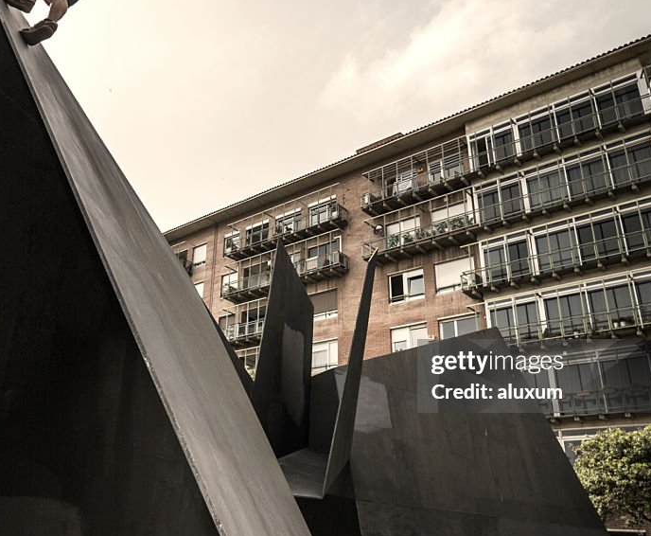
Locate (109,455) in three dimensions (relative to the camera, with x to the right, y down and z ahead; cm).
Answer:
(-148, 128, 395)

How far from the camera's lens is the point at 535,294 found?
24413 millimetres

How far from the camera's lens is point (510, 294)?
25100mm

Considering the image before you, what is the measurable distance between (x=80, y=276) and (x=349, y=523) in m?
7.58

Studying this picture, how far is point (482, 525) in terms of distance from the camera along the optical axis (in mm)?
7530

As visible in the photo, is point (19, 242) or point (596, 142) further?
point (596, 142)

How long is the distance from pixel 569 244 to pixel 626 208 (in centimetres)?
262

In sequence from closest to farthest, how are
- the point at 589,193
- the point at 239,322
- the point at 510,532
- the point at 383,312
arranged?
the point at 510,532
the point at 589,193
the point at 383,312
the point at 239,322

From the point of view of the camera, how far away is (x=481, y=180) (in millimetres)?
27875

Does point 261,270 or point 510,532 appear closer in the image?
point 510,532

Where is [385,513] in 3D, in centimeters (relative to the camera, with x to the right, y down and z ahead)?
(74, 301, 712)

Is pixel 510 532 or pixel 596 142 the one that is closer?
pixel 510 532

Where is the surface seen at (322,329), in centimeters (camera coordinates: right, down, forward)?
(-18, 326, 3075)

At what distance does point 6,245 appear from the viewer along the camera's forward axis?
3.34 metres

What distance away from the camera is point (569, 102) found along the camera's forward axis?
84.7ft

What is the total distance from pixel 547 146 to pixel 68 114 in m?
25.6

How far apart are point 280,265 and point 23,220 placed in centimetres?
460

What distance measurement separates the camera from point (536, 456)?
8.55 meters

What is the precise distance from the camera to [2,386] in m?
3.29

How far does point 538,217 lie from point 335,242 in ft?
37.2

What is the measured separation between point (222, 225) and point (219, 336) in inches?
1352

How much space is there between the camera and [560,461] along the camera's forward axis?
8.72 m

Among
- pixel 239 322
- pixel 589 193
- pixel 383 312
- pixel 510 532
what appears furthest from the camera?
pixel 239 322
